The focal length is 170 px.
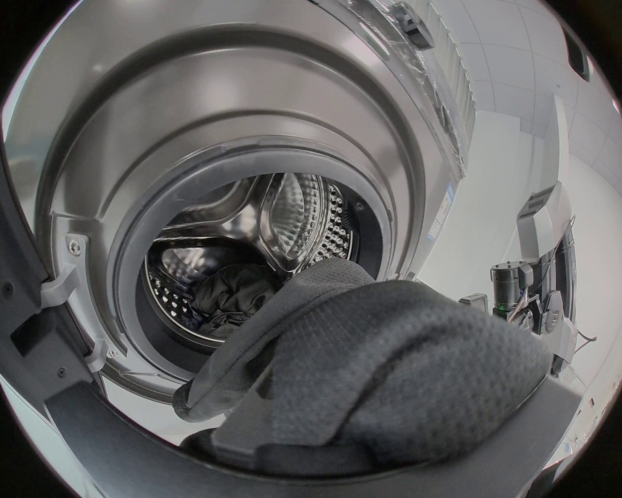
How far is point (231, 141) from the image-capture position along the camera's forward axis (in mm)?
79

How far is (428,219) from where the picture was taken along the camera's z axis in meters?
0.234

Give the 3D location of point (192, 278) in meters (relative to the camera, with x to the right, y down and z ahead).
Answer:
(-0.303, 0.079, 0.373)

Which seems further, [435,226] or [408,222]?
[435,226]

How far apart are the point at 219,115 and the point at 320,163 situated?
0.230 ft

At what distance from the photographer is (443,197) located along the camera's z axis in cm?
23.8

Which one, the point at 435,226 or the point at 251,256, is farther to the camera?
the point at 251,256

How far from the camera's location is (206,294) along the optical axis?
302 millimetres

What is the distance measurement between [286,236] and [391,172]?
0.352m

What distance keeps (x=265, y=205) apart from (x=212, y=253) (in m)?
0.174

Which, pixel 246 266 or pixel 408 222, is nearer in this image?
pixel 408 222

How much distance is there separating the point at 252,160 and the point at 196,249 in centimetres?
36.1

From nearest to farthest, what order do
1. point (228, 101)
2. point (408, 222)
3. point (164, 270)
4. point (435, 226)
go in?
point (228, 101), point (408, 222), point (435, 226), point (164, 270)

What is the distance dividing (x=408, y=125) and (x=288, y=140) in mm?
127

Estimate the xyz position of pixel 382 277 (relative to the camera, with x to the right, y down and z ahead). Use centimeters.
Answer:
(11.2, 4.6, 24.7)

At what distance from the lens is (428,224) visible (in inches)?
9.56

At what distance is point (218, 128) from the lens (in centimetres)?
7.4

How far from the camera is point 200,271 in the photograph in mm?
377

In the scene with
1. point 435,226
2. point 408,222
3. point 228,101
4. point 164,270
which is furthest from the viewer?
point 164,270

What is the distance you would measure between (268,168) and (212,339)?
0.267 meters

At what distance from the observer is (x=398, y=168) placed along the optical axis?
0.156 metres

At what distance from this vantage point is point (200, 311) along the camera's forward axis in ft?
0.995

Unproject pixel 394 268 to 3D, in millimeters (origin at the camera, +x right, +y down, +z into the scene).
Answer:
(140, 35, 262)
